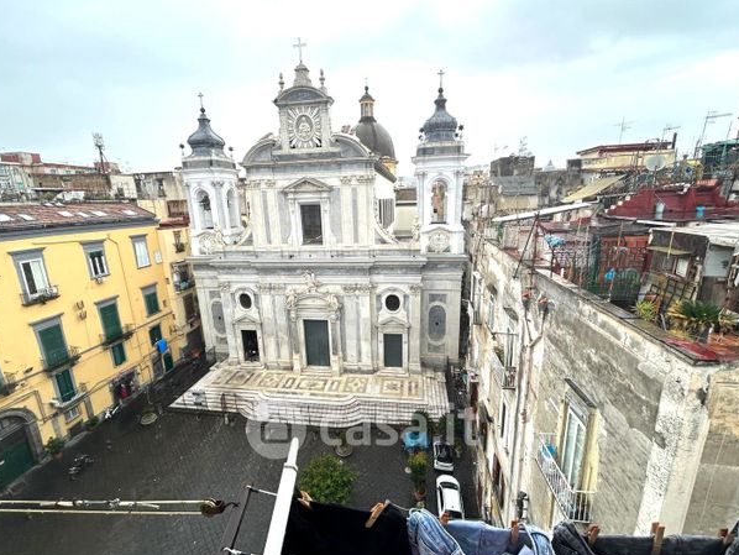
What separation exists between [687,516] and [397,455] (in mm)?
12281

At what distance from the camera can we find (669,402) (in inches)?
141

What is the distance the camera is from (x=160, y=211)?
21.4m

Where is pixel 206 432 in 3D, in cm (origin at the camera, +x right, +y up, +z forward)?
(-774, -733, 1641)

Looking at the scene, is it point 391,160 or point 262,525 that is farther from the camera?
point 391,160

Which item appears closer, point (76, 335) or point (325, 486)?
point (325, 486)

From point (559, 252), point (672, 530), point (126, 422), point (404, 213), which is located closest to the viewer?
point (672, 530)

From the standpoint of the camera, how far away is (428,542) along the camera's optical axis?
3.02 m

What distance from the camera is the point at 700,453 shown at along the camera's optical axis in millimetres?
3489

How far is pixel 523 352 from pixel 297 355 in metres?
14.8

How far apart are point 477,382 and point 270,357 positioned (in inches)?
473

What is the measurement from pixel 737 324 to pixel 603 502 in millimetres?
2730

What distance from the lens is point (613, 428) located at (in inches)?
176

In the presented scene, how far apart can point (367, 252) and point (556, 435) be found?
13.2 meters

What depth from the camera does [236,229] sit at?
2168cm

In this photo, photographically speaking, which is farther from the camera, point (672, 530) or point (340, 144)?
point (340, 144)

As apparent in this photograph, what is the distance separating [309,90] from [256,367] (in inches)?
608

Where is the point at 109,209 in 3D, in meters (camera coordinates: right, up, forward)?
(-14.05, 3.68, 18.45)

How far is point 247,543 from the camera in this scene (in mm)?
11082

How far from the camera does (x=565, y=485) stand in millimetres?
5390

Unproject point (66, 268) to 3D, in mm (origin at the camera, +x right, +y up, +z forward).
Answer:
(-13336, 387, 14991)

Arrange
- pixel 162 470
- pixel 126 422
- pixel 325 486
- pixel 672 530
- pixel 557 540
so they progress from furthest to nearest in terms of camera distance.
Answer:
pixel 126 422 > pixel 162 470 > pixel 325 486 > pixel 672 530 > pixel 557 540

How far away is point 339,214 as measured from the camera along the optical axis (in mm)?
18049
